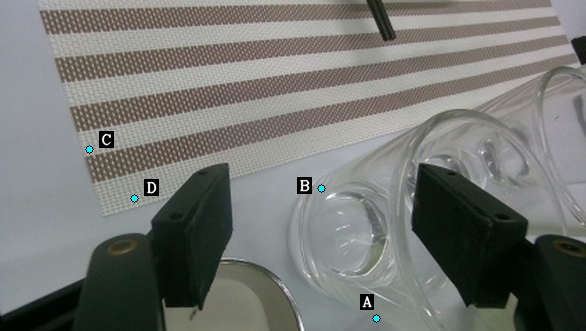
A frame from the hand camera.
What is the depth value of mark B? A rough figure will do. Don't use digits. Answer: Sixteen centimetres
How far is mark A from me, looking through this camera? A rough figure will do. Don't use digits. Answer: Sixteen centimetres
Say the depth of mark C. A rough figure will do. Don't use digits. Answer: Twelve centimetres
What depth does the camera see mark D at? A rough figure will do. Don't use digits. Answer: Thirteen centimetres
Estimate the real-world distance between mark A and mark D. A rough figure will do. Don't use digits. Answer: Thirteen centimetres
